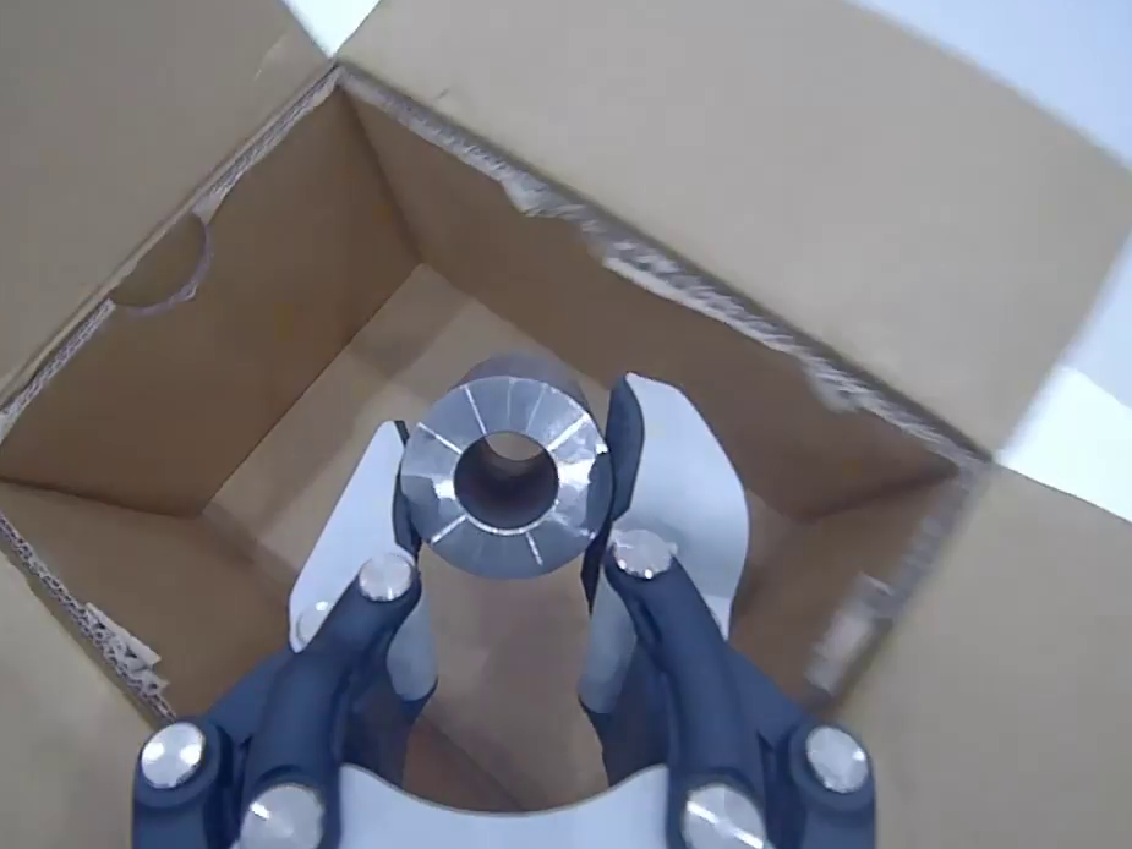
### hey, quick one: if someone slid the hollow metal cylinder over to the open cardboard box at 623,122, would it be getting closer to the camera or farther from it?
Options: farther | closer
farther

### Quick check: is the hollow metal cylinder too wide for fingers that open to 59 mm?
Options: No | Yes
No

### In screen terms, is the open cardboard box at 623,122 up or down from the hollow metal cylinder?
Options: down | up
up

